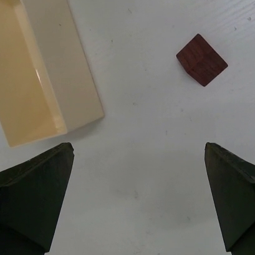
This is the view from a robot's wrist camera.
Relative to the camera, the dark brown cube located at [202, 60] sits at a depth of 212 millimeters.
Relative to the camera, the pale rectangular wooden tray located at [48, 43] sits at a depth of 211 millimeters.
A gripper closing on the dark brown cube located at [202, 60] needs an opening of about 40 millimeters.
